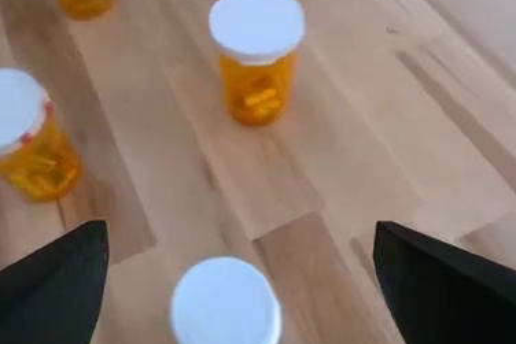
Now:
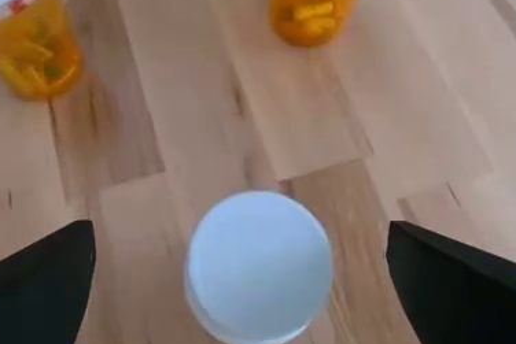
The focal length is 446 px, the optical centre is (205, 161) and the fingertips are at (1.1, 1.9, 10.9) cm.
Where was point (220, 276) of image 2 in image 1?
[195, 323]
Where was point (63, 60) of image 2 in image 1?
[65, 167]
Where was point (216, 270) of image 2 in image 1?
[192, 320]
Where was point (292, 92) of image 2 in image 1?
[253, 164]
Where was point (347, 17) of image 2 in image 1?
[288, 96]
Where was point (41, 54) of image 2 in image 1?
[47, 165]
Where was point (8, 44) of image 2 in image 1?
[20, 164]
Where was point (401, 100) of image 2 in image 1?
[342, 157]
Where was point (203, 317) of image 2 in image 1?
out of view
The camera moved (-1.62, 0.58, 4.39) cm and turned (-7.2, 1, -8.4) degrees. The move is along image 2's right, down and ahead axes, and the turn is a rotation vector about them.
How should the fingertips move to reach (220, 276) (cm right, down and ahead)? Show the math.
In image 1: (195, 323)
Lens distortion: small
Corrected for the turn = (195, 323) rotated by (7.2, -1, 8.4) degrees = (169, 259)
Parallax in x = 169 - 220 = -51 px
Pixels from centre = 169 - 205 = -36 px
Depth = (focal length * move right - pixels from centre * move ahead) / parallax = (446 * (-1.62) - (-36) * 4.39) / (-51) = (-722.52 - (-158.04)) / (-51) = -564.48 / (-51) = 11.1 cm
Right of the camera = (x - centre x) * depth / focal length = (220 - 205) * 11.1 / 446 = 0.4 cm
Down from the camera = (y - centre y) * depth / focal length = (276 - 161) * 11.1 / 446 = 2.9 cm
Offset = (right, down, depth) - fingertips = (0.4, 2.9, 11.1) - (1.1, 1.9, 10.9) = (-0.7, 1.0, 0.2) cm
Would the fingertips close on that exact spot? maybe
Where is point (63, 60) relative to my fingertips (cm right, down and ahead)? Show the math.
In image 1: (65, 167)
Lens distortion: small
Corrected for the turn = (65, 167) rotated by (7.2, -1, 8.4) degrees = (60, 89)
Parallax in y = 89 - 60 = 29 px
Pixels from centre = 89 - 161 = -72 px
Depth = (focal length * move down - pixels from centre * move ahead) / parallax = (446 * 0.58 - (-72) * 4.39) / 29 = (258.68 - (-316.08)) / 29 = 574.76 / 29 = 19.8 cm
Right of the camera = (x - centre x) * depth / focal length = (63 - 205) * 19.8 / 446 = -6.3 cm
Down from the camera = (y - centre y) * depth / focal length = (60 - 161) * 19.8 / 446 = -4.5 cm
Offset = (right, down, depth) - fingertips = (-6.3, -4.5, 19.8) - (1.1, 1.9, 10.9) = (-7.4, -6.4, 8.9) cm
Would the fingertips close on that exact spot? no
